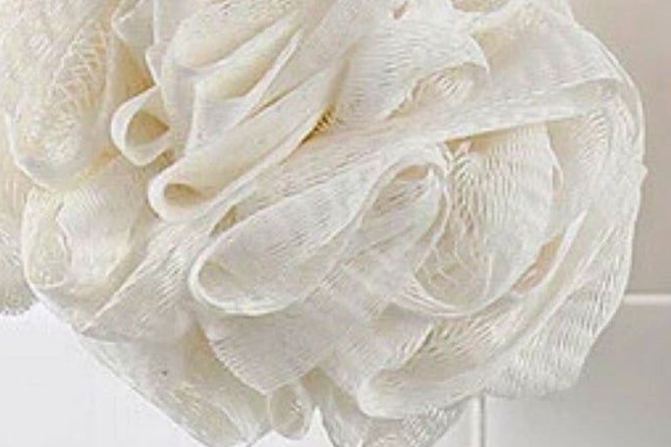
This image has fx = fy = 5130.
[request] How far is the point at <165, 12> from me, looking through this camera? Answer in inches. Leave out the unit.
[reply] 33.5
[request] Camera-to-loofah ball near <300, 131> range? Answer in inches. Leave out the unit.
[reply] 33.2
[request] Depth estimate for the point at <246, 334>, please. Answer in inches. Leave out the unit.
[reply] 33.5
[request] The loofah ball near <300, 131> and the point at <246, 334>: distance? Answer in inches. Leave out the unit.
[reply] 1.4
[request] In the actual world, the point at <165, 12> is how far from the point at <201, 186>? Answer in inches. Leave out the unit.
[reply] 1.2
